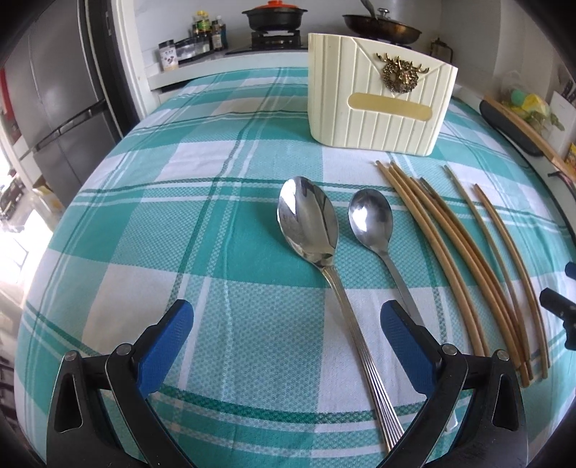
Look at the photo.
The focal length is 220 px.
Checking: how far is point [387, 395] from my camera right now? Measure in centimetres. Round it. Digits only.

9

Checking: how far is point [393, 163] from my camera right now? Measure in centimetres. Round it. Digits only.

20

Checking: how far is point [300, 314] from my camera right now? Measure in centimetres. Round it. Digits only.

12

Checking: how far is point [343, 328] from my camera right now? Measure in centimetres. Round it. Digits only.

12

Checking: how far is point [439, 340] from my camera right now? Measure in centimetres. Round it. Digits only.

10

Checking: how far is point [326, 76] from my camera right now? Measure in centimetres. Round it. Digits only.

16

